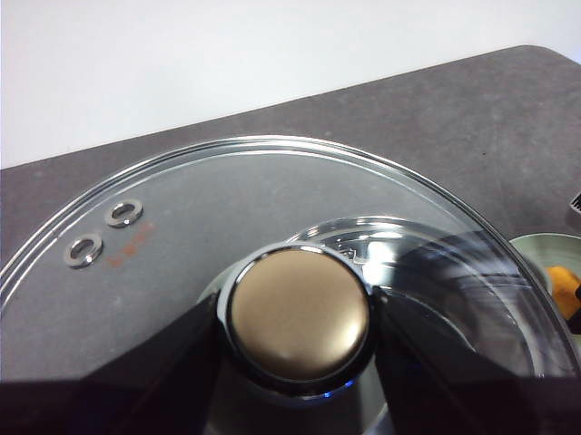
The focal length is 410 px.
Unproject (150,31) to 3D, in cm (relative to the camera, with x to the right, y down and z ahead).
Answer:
(-22.8, -29.1, 64.3)

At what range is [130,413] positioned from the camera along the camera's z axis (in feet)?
0.23

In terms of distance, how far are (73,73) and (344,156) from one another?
60.4 cm

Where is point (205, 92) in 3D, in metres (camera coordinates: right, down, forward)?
(-0.166, -0.227, 0.747)

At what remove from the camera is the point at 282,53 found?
75.9 centimetres

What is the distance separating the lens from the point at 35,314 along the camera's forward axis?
0.502 feet

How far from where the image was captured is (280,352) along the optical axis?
0.10 metres

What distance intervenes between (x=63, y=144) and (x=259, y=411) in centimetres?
72.5

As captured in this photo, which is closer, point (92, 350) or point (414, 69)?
point (92, 350)

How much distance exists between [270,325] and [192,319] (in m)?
0.02

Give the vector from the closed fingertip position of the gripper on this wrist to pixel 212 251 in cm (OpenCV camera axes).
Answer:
(-3.4, -1.3, 3.5)

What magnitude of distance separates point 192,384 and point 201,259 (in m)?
0.07

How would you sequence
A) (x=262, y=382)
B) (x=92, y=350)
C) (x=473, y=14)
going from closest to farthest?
(x=262, y=382) → (x=92, y=350) → (x=473, y=14)

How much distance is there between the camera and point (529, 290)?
157 mm

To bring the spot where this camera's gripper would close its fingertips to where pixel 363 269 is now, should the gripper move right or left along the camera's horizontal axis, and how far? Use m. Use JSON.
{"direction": "right", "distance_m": 0.027}

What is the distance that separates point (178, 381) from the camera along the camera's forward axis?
8.8 cm

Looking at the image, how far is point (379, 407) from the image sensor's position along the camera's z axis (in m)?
0.12

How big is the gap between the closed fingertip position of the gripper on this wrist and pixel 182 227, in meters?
0.07

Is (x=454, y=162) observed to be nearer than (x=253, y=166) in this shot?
No

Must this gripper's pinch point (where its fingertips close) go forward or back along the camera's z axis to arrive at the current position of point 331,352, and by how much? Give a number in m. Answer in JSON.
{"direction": "back", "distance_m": 0.032}

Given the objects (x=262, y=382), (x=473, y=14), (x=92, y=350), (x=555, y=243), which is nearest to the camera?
(x=262, y=382)

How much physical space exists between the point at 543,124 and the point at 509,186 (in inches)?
7.93

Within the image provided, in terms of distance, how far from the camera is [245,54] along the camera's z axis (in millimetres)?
732

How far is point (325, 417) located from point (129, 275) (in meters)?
0.09

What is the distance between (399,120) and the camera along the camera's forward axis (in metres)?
0.77

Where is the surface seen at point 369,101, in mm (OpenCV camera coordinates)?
(144, -234, 830)

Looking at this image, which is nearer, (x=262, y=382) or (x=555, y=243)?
(x=262, y=382)
